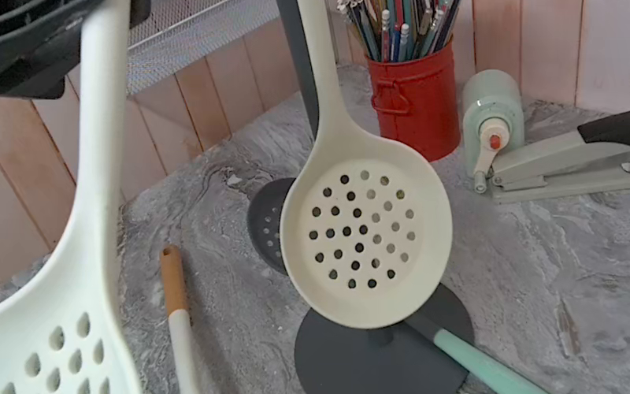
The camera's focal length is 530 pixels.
The surface at (272, 67) and the surface at (167, 349) sit about 51.0cm from each other.
In this image, the depth of the surface at (167, 349) is roughly 47.5cm.
From where the picture was taken, the surface at (626, 166) is about 48.4cm away.
The surface at (147, 276) sits 56.2cm from the camera.
